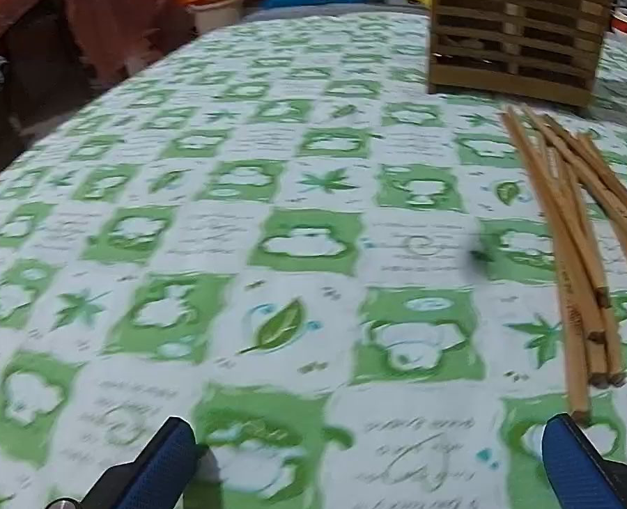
I want to know how far the surface at (195, 89) is from the camera. Answer in centimeters. About 36.9 centimetres from the camera.
What is the direct line distance between the surface at (173, 361) and the surface at (220, 129), in centimeters? That's roughly 19.2 centimetres.
Quick one: the surface at (173, 361) or the surface at (220, 129), which is farther out from the camera? Probably the surface at (220, 129).
How far off is the surface at (602, 347) from the surface at (240, 211), in centimeters? Straight line: 16.9 centimetres.
Quick one: depth of the surface at (427, 232), in centimeters? 18.5 centimetres from the camera.
Need to know if the surface at (51, 26) is further from the camera than the surface at (602, 347). Answer yes or no. Yes
At what distance from the camera does the surface at (240, 211) appear, in centimeters? 20.7 centimetres, roughly.
